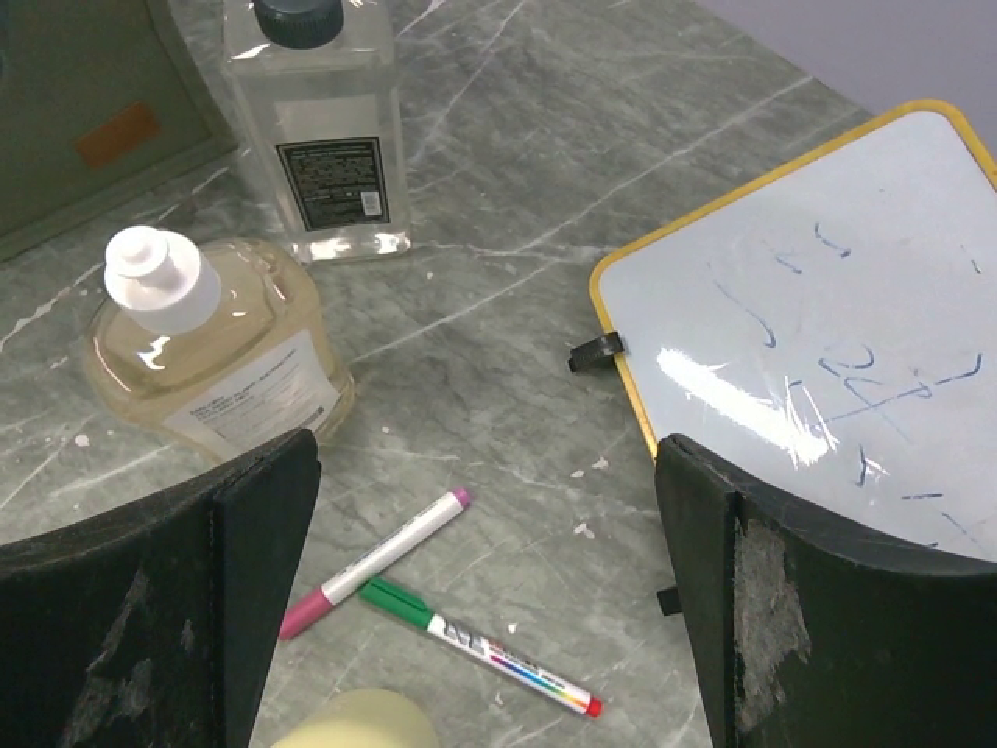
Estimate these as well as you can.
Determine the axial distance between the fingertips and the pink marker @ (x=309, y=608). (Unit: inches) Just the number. 1.0
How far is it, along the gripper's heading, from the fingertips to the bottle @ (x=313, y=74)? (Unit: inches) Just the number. 7.2
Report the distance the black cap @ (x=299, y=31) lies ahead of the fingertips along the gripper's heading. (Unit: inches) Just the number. 7.1
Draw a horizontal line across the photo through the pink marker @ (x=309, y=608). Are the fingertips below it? no
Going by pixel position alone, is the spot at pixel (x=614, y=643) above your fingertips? no
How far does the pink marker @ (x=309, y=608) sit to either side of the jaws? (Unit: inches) 4.0 to the left
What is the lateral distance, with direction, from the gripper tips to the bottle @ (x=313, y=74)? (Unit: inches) 3.2 to the left
